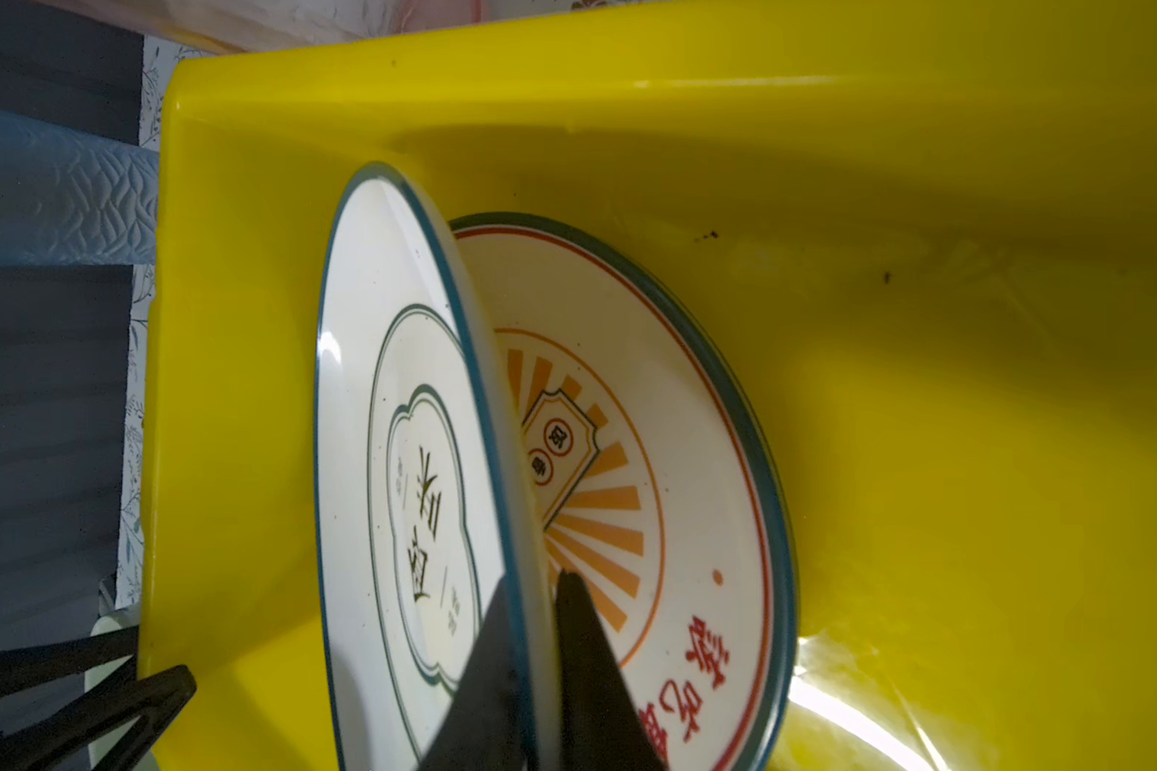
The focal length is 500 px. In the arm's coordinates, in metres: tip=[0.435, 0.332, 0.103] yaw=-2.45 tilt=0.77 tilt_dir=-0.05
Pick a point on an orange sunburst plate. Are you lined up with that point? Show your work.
Orange sunburst plate: at (664, 501)
Spot straight below the gripper: (663, 504)
Offset right in the picture ≈ 0.001 m
Offset up in the picture ≈ 0.001 m
Picture right, in the arm's axes = (cos(yaw), sin(yaw)) = (cos(-2.45), sin(-2.45)) = (-0.770, -0.638)
Picture up, in the arm's axes = (-sin(yaw), cos(yaw)) = (0.638, -0.770)
Move = offset right × picture right + offset up × picture up = 0.001 × (-0.770, -0.638) + 0.001 × (0.638, -0.770) = (0.000, -0.001) m
New position = tip + move = (0.435, 0.332) + (0.000, -0.001) = (0.435, 0.331) m
Length of the move = √(0.000² + (-0.001)²) = 0.001 m
Lined up (within 0.02 m)? 0.001 < 0.02, so yes
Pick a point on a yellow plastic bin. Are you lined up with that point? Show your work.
Yellow plastic bin: at (932, 119)
Spot straight below the gripper: (663, 504)
Offset right in the picture ≈ 0.061 m
Offset up in the picture ≈ 0.071 m
Picture right, in the arm's axes = (cos(yaw), sin(yaw)) = (cos(-2.45), sin(-2.45)) = (-0.770, -0.638)
Picture up, in the arm's axes = (-sin(yaw), cos(yaw)) = (0.638, -0.770)
Move = offset right × picture right + offset up × picture up = 0.061 × (-0.770, -0.638) + 0.071 × (0.638, -0.770) = (-0.002, -0.094) m
New position = tip + move = (0.435, 0.332) + (-0.002, -0.094) = (0.433, 0.238) m
Length of the move = √((-0.002)² + (-0.094)²) = 0.094 m
Lined up (within 0.02 m)? 0.094 ≥ 0.02, so no
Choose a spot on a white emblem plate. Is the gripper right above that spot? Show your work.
White emblem plate: at (396, 424)
Spot straight below the gripper: (663, 504)
Offset right in the picture ≈ -0.081 m
Offset up in the picture ≈ 0.019 m
Picture right, in the arm's axes = (cos(yaw), sin(yaw)) = (cos(-2.45), sin(-2.45)) = (-0.770, -0.638)
Picture up, in the arm's axes = (-sin(yaw), cos(yaw)) = (0.638, -0.770)
Move = offset right × picture right + offset up × picture up = -0.081 × (-0.770, -0.638) + 0.019 × (0.638, -0.770) = (0.074, 0.037) m
New position = tip + move = (0.435, 0.332) + (0.074, 0.037) = (0.509, 0.369) m
Length of the move = √(0.074² + 0.037²) = 0.083 m
Lined up (within 0.02 m)? 0.083 ≥ 0.02, so no
